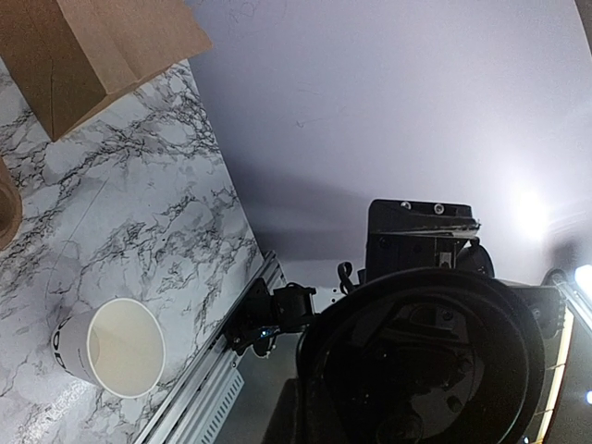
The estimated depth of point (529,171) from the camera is 23.5 inches.
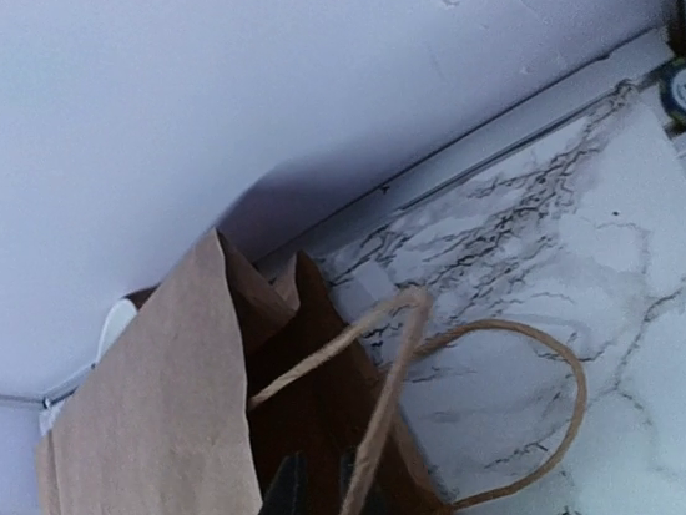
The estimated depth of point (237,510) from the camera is 4.7 inches.
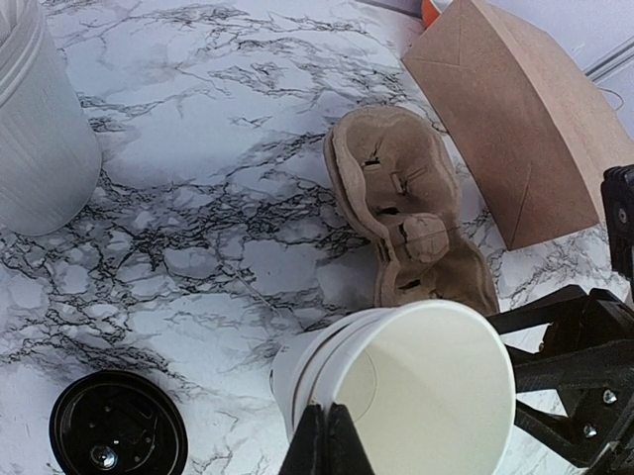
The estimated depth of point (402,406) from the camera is 6.6 inches.
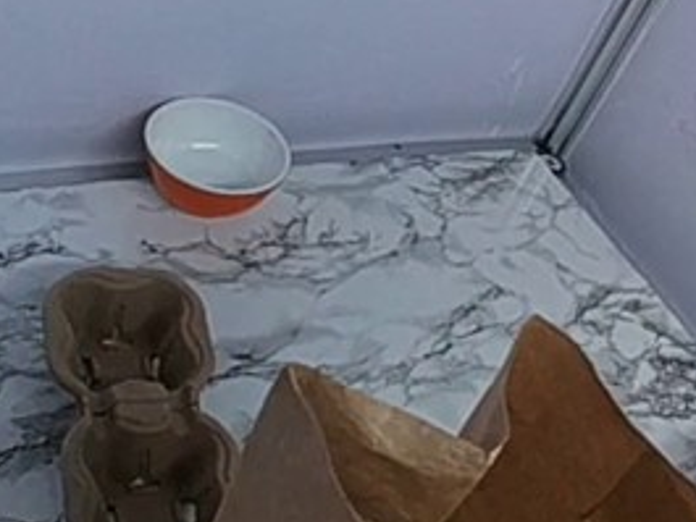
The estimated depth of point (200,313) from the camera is 22.6 inches.
